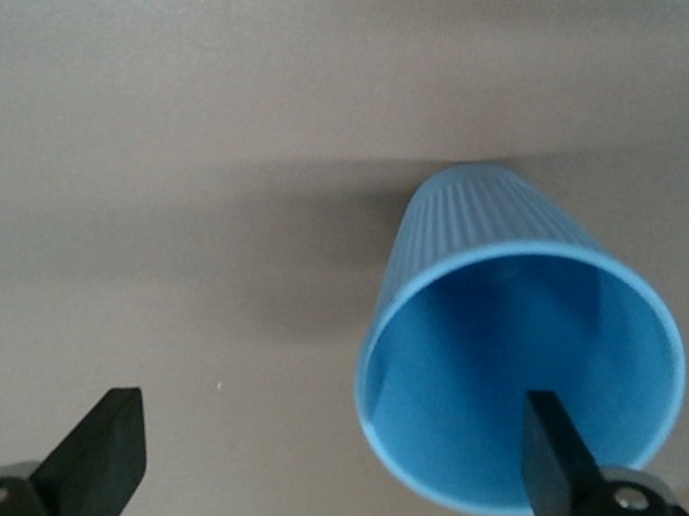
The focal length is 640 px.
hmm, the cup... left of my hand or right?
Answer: Right.
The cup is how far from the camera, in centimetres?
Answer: 25.6 centimeters.
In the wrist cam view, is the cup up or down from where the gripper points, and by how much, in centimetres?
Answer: Up by 0.7 centimeters.
